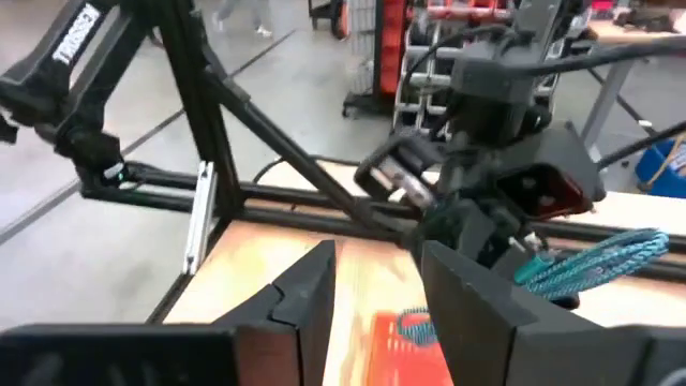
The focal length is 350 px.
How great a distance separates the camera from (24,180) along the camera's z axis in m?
2.07

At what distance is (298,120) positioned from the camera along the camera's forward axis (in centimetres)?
256.8

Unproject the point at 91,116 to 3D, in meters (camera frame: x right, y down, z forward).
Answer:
(-0.378, -0.117, 0.514)

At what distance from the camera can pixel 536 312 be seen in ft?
0.20

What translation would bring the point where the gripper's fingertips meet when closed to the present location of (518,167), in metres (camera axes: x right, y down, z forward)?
(0.102, -0.036, 0.116)

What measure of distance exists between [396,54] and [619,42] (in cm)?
114.0

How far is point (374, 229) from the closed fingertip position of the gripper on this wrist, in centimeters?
37.5

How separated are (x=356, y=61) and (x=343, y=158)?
2.599 ft

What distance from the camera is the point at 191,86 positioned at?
0.40 m

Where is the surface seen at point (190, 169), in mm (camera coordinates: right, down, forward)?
(-952, -153, 2136)

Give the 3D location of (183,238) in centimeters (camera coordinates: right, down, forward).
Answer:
(-77.4, 21.1, 166.7)

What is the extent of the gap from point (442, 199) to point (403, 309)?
21.8 centimetres

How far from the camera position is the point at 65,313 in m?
1.35

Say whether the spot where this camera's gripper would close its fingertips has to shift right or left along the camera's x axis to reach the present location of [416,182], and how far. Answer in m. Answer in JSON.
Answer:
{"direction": "right", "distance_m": 0.040}

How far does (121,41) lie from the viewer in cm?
50.6

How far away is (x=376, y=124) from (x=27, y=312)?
210.2cm

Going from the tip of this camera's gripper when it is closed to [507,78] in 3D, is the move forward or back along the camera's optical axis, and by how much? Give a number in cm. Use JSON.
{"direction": "forward", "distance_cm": 13.5}

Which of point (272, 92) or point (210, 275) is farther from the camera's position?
point (272, 92)

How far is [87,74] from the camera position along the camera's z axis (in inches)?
19.59

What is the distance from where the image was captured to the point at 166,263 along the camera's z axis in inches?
61.05

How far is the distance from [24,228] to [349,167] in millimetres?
2002

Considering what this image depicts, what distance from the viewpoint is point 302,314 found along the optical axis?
62mm

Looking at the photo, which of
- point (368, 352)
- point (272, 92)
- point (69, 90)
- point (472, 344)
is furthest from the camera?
point (272, 92)

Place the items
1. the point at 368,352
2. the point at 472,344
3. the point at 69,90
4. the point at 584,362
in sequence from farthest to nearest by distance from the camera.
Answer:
the point at 69,90, the point at 368,352, the point at 472,344, the point at 584,362

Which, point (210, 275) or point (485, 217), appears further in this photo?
point (210, 275)

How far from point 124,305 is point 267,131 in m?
1.35
